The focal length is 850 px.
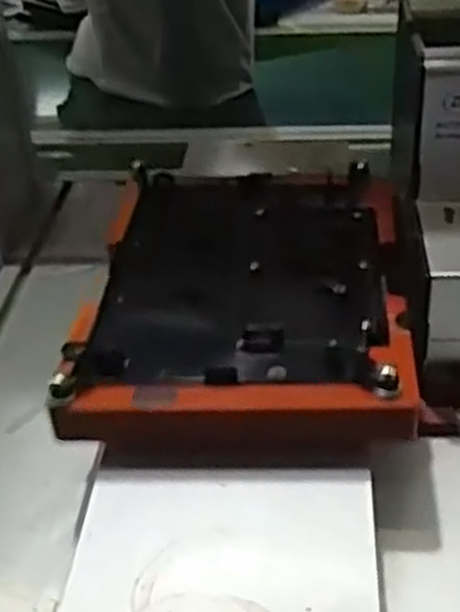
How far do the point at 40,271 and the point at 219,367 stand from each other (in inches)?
9.52

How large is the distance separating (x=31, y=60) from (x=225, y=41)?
662 mm

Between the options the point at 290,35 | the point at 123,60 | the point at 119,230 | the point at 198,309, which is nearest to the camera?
the point at 198,309

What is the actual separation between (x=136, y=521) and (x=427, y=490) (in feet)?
0.46

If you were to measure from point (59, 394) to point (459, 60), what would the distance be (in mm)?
250

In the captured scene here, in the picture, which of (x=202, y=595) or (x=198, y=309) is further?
(x=198, y=309)

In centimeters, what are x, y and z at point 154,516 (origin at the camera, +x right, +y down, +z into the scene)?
(-3.1, 8.8, 35.1)

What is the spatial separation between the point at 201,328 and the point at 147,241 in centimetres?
9.5

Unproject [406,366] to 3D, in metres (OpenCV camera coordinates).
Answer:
(0.078, 0.026, 0.371)

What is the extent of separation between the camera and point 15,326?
1.762 ft

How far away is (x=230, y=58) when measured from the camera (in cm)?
126.4

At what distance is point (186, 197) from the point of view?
511mm

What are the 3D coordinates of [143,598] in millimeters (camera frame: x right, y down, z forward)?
(-33, 111, 319)

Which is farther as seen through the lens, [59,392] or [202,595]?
[59,392]

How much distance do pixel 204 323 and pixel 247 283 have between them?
4.3 centimetres

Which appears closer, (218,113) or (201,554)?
(201,554)

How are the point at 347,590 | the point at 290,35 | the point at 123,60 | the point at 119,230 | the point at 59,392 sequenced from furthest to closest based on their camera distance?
the point at 290,35
the point at 123,60
the point at 119,230
the point at 59,392
the point at 347,590

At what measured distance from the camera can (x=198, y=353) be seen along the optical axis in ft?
1.26

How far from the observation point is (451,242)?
0.42m

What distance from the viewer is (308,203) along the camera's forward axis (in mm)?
499

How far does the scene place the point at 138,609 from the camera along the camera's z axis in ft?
1.04

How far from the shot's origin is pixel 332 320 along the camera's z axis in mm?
402

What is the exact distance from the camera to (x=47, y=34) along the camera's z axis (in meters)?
1.69
